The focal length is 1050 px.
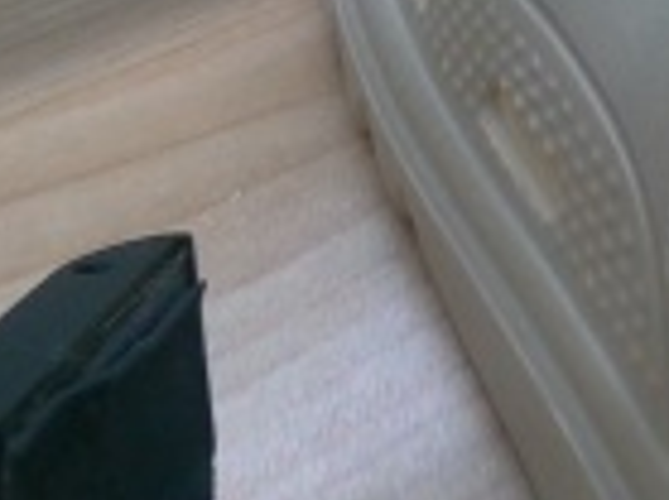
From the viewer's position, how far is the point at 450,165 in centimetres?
13.6

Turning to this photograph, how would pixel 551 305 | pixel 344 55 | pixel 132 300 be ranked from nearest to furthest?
1. pixel 132 300
2. pixel 551 305
3. pixel 344 55

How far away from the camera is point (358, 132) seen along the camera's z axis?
171 millimetres

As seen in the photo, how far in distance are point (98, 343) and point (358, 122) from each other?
0.302 ft

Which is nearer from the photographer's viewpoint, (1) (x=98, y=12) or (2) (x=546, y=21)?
(2) (x=546, y=21)

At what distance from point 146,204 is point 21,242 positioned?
0.019 meters

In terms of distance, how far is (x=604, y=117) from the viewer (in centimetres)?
10.3

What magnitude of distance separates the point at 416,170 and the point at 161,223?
0.141 ft

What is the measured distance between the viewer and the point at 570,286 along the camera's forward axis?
115 mm

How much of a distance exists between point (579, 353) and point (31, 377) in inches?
2.36

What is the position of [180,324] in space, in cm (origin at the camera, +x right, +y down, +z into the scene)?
(-1.3, 0.7, 9.9)

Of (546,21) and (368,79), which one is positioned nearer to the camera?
(546,21)

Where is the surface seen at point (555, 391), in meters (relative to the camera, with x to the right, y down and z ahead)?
(0.026, 0.017, 0.120)

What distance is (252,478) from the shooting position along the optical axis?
146 millimetres

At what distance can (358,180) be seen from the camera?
167mm

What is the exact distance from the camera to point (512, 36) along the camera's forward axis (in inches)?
4.63

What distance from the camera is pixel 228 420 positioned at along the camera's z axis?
0.151 metres

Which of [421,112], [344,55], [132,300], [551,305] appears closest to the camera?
[132,300]

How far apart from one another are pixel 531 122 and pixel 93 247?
0.076 m

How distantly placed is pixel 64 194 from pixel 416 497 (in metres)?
0.071

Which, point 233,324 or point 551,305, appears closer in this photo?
point 551,305

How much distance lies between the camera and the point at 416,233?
0.509 feet

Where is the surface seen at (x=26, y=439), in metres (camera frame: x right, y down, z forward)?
(-0.020, 0.013, 0.074)
